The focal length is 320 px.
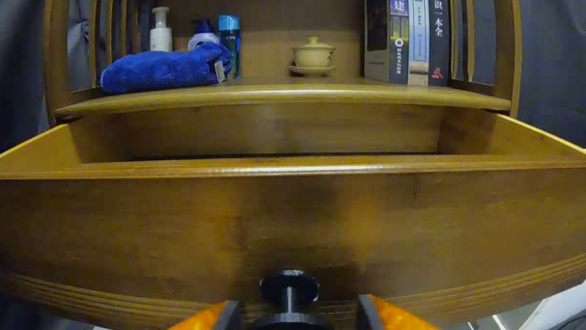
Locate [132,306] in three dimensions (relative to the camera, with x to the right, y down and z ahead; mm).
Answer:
(-104, 102, 165)

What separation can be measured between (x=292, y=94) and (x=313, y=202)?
0.202 m

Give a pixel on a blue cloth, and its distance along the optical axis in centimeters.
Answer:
[162,68], 39.7 centimeters

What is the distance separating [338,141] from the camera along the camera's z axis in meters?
0.481

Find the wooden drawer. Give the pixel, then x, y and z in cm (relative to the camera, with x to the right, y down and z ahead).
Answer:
[290, 227], at (-0.1, 3.3, 14.5)

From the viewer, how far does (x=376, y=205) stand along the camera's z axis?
14.1cm

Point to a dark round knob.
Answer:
[290, 323]

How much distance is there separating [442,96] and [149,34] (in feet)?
1.866

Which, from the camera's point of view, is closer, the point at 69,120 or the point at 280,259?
the point at 280,259

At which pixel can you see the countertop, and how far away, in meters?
(280, 96), 0.313 meters

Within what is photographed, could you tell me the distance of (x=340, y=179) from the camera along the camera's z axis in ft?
0.445

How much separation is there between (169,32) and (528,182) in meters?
0.667

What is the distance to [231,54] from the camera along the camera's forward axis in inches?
22.62

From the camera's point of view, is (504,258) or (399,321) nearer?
(399,321)

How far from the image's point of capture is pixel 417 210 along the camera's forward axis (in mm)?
143

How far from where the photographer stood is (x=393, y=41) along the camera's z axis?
0.442 m

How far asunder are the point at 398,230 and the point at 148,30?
2.127ft

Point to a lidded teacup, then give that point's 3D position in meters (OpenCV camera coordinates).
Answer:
[313,55], at (0.037, -0.234, 0.555)

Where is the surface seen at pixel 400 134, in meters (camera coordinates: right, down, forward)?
(0.169, -0.057, 0.480)

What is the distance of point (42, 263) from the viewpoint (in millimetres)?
156

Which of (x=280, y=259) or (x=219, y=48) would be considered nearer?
(x=280, y=259)

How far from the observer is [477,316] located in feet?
0.566
